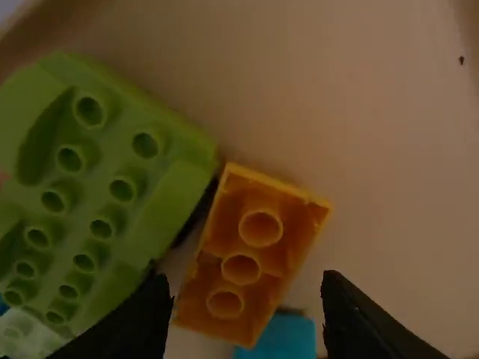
width of the upside-down orange-yellow block at (x=262, y=228)? (in cm) 3.1
Estimate depth: the blue block at (x=284, y=336). (in cm) 11.8
Camera distance of the upside-down orange-yellow block at (x=262, y=228)? (in cm) 8.7
